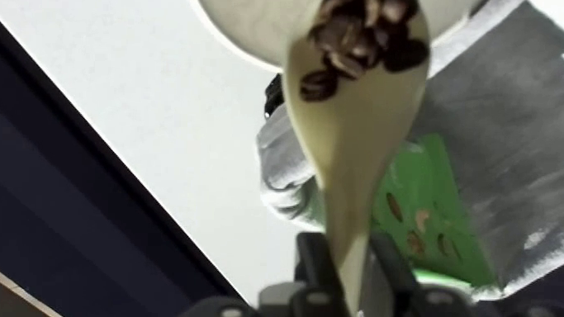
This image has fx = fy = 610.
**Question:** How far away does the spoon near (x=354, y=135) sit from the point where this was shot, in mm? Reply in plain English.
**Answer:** From the lens, the spoon near (x=354, y=135) is about 157 millimeters away.

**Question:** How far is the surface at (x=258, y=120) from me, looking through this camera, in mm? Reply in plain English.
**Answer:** The z-distance from the camera to the surface at (x=258, y=120) is 340 millimeters.

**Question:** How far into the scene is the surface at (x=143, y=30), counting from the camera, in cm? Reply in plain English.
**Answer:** The distance from the camera to the surface at (x=143, y=30) is 29.1 centimeters.

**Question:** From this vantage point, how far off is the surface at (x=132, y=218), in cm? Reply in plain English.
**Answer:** The estimated depth of the surface at (x=132, y=218) from the camera is 87.8 centimeters.

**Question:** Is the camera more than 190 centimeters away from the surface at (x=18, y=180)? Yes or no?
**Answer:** No

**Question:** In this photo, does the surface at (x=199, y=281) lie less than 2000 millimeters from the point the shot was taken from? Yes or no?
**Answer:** Yes

